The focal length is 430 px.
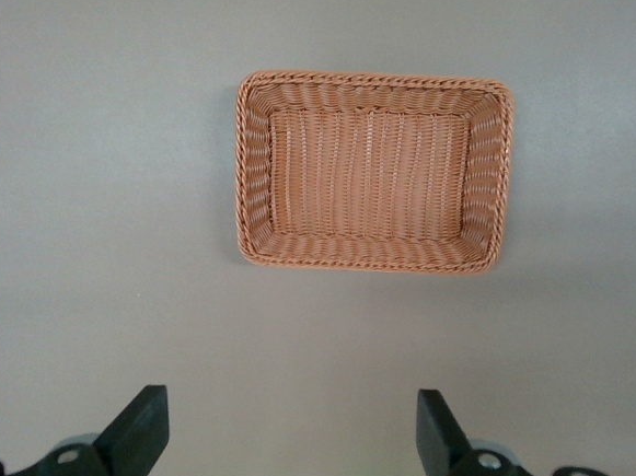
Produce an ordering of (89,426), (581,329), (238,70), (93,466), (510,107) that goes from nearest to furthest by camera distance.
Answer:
(93,466), (510,107), (238,70), (581,329), (89,426)

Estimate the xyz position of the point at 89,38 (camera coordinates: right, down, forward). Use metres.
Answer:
(-0.315, -0.274, 0.590)

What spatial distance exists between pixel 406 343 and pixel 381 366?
0.175 ft

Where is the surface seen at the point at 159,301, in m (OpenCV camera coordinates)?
(-0.242, 0.097, 0.643)

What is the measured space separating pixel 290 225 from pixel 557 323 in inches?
16.86

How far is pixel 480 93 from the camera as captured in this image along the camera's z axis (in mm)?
534

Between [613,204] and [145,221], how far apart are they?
2.232ft

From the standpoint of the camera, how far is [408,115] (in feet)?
1.932

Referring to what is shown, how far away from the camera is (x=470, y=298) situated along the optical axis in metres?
0.630

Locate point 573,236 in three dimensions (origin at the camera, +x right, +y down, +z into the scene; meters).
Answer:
(0.372, -0.001, 0.613)

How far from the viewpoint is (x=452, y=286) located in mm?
628

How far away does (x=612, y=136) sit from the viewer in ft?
1.938

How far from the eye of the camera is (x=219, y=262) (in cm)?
63.2

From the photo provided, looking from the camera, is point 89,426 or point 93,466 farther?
point 89,426

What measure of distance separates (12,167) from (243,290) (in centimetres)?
38.0

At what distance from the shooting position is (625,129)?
1.932 ft

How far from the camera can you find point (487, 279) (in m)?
0.625

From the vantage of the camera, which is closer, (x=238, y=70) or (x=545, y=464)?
(x=238, y=70)

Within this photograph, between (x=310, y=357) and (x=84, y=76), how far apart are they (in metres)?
0.520

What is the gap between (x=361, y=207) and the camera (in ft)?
2.002

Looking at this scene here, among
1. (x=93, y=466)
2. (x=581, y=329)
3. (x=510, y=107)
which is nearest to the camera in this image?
(x=93, y=466)

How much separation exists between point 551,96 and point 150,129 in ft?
1.841

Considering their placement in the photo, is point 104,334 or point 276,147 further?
point 104,334
